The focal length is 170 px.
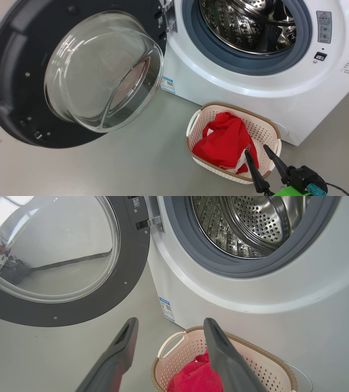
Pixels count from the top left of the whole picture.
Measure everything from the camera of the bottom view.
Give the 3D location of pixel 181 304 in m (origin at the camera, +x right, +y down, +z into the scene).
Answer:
(0.023, 0.040, 0.589)

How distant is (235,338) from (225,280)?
0.16 meters

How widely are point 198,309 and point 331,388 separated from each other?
34.7 centimetres

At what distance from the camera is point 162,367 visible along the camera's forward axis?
0.45 metres

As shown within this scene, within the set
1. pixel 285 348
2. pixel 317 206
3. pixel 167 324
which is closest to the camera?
pixel 317 206

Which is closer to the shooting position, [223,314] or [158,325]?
[223,314]

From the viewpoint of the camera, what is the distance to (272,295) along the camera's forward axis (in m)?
0.34

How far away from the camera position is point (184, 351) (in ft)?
1.65

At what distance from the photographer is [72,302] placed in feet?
1.39

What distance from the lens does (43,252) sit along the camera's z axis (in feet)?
1.25

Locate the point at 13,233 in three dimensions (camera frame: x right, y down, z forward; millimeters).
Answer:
(-345, -131, 337)

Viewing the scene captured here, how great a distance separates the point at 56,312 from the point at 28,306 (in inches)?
2.42

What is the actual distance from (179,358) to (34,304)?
16.19 inches

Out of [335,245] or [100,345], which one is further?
[100,345]

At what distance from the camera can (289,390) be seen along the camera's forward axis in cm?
32.5

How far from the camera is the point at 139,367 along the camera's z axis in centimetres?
58.0

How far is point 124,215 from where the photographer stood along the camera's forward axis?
42.3cm

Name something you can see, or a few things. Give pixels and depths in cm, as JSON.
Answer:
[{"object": "white washing machine", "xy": [287, 293], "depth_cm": 31.7}, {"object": "washing machine door", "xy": [41, 249], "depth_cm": 37.7}, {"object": "cream basket", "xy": [263, 373], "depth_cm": 41.5}]
